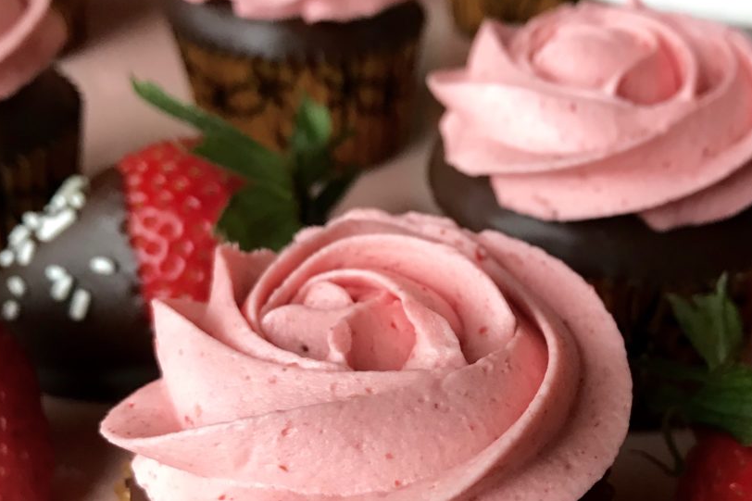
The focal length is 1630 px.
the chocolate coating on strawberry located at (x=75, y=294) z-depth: 258 mm
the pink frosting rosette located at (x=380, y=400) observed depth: 193 mm
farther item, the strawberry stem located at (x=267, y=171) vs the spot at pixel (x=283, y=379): the strawberry stem located at (x=267, y=171)
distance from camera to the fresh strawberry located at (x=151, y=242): 254 mm
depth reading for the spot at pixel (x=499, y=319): 207 mm
